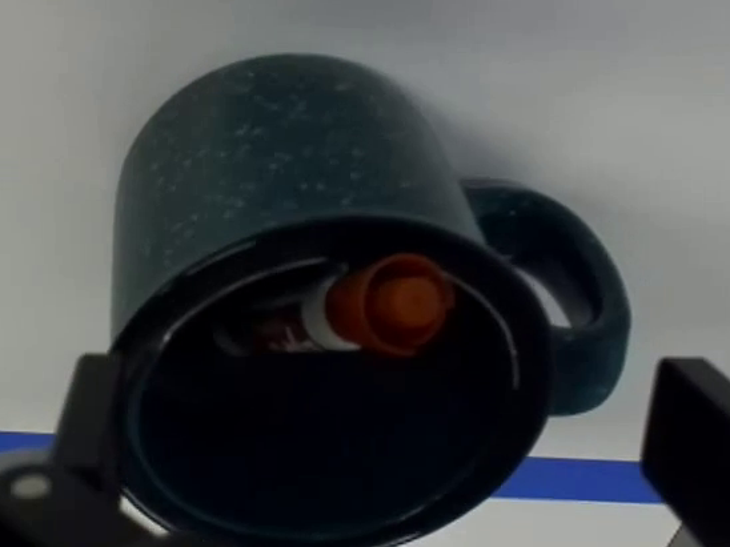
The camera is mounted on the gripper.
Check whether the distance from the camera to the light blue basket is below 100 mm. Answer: This photo doesn't show any light blue basket.
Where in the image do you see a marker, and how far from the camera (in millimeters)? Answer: [393, 305], 182 mm
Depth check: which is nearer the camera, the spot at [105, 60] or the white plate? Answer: I can't tell, because I don't see any white plate.
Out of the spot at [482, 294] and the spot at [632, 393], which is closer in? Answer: the spot at [482, 294]
